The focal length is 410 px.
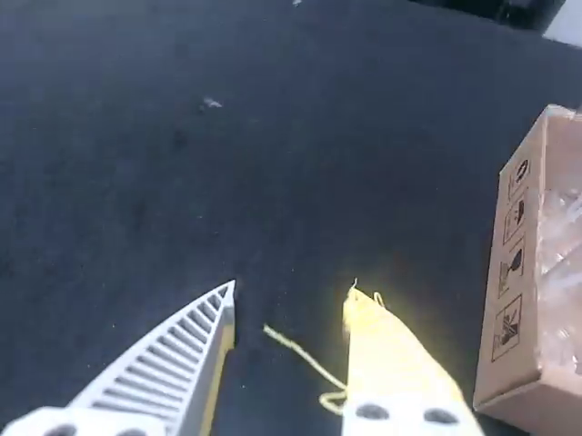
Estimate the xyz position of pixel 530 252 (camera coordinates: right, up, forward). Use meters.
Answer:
(0.107, -0.017, 0.179)

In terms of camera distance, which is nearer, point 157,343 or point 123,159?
point 157,343

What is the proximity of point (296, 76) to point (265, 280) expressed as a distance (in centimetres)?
16.7

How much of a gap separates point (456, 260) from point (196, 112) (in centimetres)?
18.4

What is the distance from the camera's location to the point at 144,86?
285 millimetres

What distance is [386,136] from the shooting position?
27.7 centimetres

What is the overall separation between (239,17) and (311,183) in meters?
0.181

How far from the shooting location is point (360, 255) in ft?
0.728

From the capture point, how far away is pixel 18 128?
25.3 centimetres

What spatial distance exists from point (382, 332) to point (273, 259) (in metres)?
0.114

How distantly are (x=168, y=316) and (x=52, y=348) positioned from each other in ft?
0.165

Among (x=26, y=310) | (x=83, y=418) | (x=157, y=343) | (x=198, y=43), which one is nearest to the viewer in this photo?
(x=83, y=418)

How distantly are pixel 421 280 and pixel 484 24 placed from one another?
0.913 feet

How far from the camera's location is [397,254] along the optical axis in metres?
0.225

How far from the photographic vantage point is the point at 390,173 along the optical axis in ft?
0.847

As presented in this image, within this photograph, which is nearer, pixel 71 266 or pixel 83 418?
pixel 83 418

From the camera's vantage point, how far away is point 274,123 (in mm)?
275

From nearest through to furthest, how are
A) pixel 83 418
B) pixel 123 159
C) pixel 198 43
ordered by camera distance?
pixel 83 418 < pixel 123 159 < pixel 198 43

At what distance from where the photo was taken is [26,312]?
19.0cm

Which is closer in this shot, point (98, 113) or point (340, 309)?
point (340, 309)

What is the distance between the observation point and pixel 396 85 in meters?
0.310

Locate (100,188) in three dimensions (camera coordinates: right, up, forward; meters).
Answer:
(-0.101, 0.014, 0.233)

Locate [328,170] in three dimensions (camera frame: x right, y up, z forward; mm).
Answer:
(30, 26, 255)
